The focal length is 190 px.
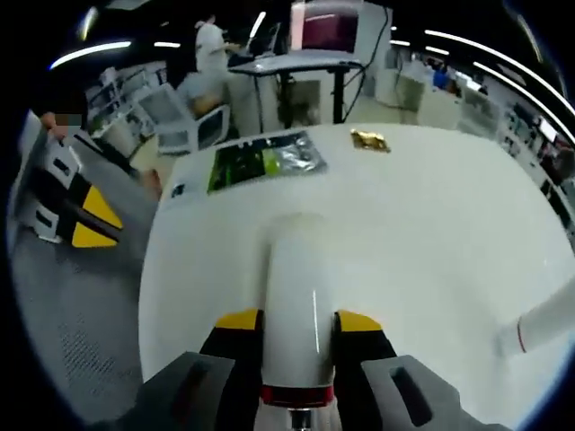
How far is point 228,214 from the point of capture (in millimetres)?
196

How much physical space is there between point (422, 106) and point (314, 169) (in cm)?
264.7

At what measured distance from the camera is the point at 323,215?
0.190 m

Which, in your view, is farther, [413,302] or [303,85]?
[303,85]

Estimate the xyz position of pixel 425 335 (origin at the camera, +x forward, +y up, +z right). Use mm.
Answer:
(110, -90, 103)

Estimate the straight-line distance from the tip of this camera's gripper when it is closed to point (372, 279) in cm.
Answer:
5.4

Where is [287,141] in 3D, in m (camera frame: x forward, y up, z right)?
(0.286, 0.134, -0.018)

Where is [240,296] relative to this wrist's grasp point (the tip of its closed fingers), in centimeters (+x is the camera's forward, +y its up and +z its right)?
(1.4, -0.3, -5.9)

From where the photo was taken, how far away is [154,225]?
19.1 cm

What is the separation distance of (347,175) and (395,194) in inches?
2.59

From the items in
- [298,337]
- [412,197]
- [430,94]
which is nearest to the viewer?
[298,337]

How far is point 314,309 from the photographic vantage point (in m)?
0.096

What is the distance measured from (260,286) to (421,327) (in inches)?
5.47

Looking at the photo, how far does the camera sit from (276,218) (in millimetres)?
190

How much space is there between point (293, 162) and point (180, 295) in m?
0.210

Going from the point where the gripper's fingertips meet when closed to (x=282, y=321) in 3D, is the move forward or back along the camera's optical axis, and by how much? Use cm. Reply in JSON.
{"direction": "back", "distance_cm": 3.7}

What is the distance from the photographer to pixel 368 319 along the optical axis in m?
0.088

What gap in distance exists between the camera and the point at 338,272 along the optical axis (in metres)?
0.152

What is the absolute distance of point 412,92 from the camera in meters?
2.033

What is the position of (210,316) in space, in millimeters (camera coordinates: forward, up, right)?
(130, -74, -72)

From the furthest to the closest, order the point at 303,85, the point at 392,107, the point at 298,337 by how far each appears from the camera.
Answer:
1. the point at 392,107
2. the point at 303,85
3. the point at 298,337

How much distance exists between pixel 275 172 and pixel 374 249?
150 mm

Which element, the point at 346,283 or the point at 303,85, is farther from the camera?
the point at 303,85

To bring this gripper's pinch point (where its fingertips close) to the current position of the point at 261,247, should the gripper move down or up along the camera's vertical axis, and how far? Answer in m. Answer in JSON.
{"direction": "up", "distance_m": 0.035}

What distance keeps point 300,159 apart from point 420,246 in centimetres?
18.7

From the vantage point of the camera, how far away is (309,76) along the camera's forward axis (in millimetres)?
1254

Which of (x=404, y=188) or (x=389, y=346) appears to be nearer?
(x=389, y=346)
